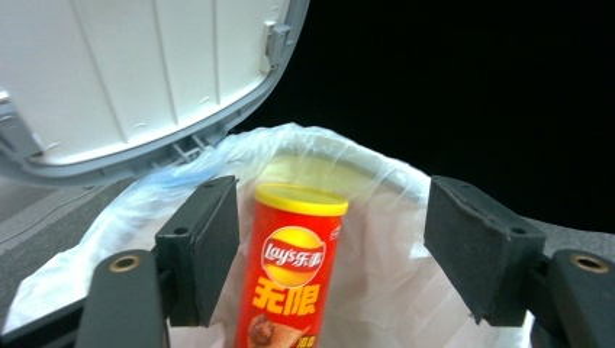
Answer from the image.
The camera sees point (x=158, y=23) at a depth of 16 centimetres.
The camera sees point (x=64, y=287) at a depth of 14 centimetres.
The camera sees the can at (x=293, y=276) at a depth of 22 centimetres.
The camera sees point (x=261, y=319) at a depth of 22 centimetres.
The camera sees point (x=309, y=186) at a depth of 26 centimetres.
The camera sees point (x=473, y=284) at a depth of 8 centimetres.
